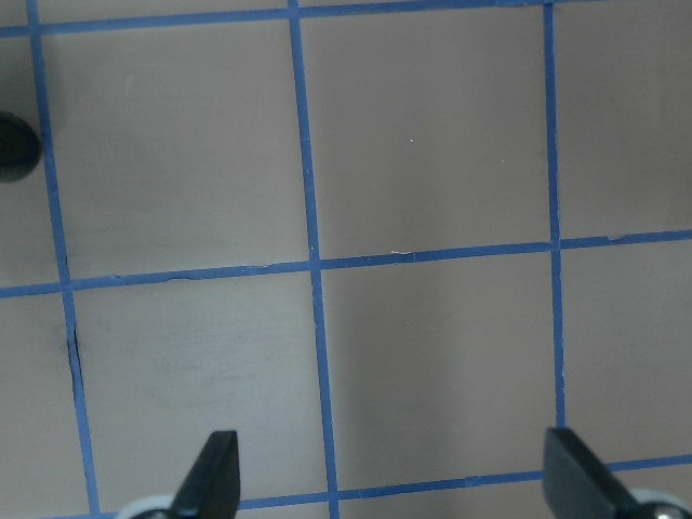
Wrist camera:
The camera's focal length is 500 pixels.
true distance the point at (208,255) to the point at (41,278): 16.0 centimeters.
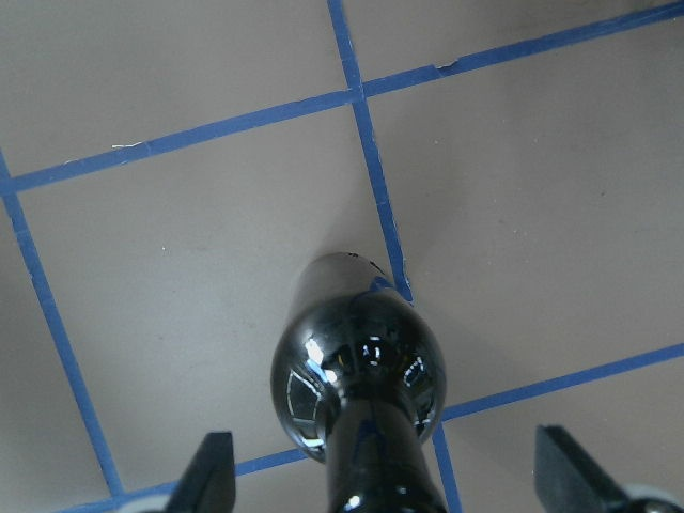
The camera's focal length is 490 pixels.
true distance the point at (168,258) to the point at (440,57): 22.8 centimeters.
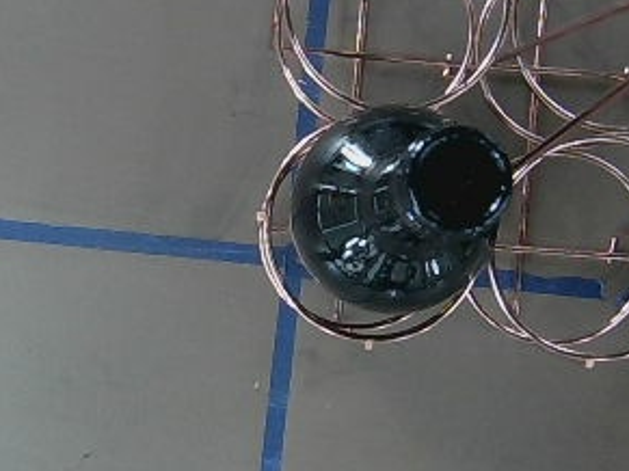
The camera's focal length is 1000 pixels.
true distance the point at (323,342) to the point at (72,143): 15.9 centimeters.
